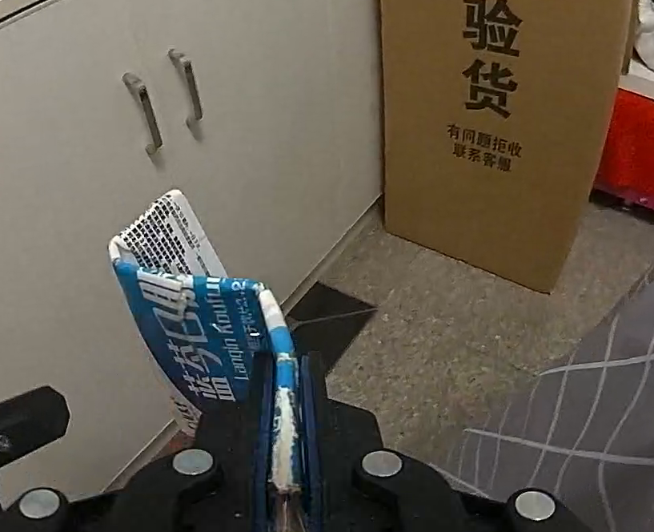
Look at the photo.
Prompt: Which sits closer to the camera, the surface at (209, 115) or the surface at (600, 258), in this frame?
Response: the surface at (209, 115)

Prompt: Now determine: the surface at (335, 454) or the surface at (91, 268), which is farther from the camera?
Response: the surface at (91, 268)

Prompt: If you measured straight from the surface at (209, 115) to the surface at (544, 401) with a ruler, what would you get? Roughly is fine.
Response: 539 millimetres

Prompt: From where the camera sits, does the surface at (210, 292) lie nearer than the surface at (26, 116)? (yes/no)
Response: yes

Prompt: What's the range from the camera to the surface at (544, 401)? Roughly is fine.
Response: 224 millimetres

Prompt: need distance the surface at (26, 116) to the surface at (91, 268)
Roughly is fine.
Response: 205 millimetres

